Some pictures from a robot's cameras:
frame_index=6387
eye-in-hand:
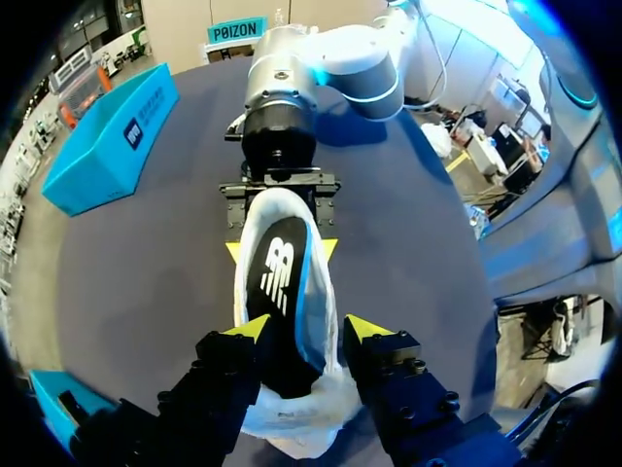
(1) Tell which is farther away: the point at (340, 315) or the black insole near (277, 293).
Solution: The point at (340, 315).
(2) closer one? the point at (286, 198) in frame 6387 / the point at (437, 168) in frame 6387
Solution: The point at (286, 198) in frame 6387.
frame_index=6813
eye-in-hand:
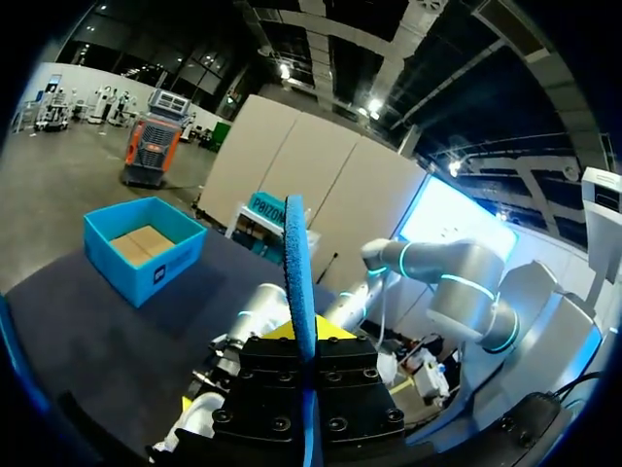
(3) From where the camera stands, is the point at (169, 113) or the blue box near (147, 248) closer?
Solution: The blue box near (147, 248).
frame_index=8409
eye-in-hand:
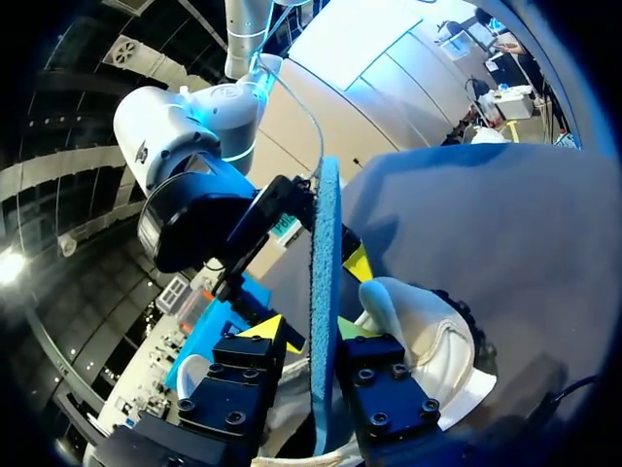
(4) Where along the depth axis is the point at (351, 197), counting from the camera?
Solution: Approx. 687 millimetres.
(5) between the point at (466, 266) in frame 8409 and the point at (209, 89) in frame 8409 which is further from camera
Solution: The point at (209, 89) in frame 8409.
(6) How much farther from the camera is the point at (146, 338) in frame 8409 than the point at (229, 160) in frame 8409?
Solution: Approx. 4900 millimetres.
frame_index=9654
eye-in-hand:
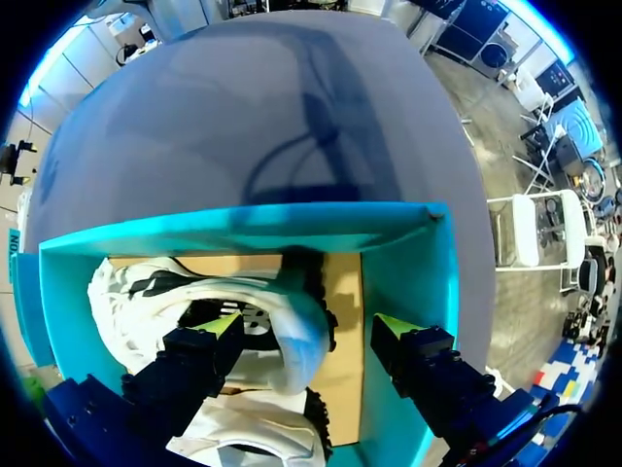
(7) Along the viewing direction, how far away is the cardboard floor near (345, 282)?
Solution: Approx. 207 millimetres.
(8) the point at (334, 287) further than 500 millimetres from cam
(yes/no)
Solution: No.
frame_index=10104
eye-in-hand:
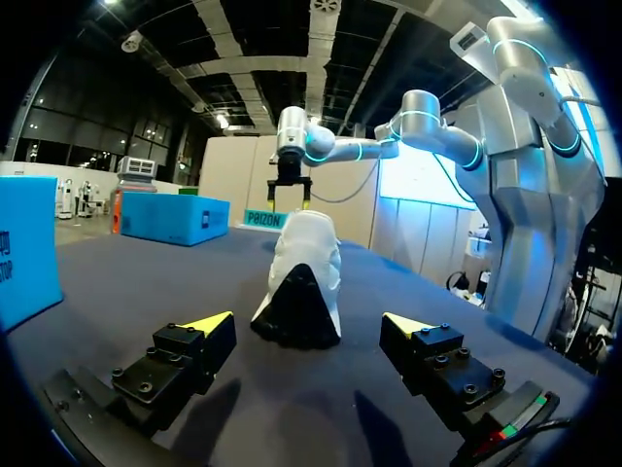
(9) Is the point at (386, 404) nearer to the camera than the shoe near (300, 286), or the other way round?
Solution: The point at (386, 404).
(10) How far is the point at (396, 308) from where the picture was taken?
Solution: Approx. 283 millimetres.
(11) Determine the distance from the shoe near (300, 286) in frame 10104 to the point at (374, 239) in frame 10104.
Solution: Approx. 2328 millimetres.
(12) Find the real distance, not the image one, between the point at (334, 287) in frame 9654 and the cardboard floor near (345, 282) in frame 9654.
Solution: Approx. 12 millimetres.
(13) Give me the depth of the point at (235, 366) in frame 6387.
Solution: Approx. 67 millimetres.
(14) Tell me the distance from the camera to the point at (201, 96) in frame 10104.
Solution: Approx. 4406 millimetres.
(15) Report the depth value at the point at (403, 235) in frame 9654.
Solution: Approx. 112 millimetres.
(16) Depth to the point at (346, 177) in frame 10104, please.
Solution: Approx. 2315 millimetres.
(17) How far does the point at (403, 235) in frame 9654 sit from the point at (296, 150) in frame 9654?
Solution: Approx. 173 millimetres.
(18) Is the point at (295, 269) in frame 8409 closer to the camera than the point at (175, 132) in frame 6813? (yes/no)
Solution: Yes.
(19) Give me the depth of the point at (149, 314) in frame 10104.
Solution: Approx. 159 millimetres.
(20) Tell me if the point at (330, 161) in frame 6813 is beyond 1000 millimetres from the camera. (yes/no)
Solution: Yes.
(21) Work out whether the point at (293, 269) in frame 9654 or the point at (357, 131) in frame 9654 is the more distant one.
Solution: The point at (357, 131) in frame 9654.
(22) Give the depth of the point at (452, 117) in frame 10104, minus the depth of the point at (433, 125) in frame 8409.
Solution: 1685 millimetres.
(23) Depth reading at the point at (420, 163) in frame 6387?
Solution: Approx. 350 millimetres.
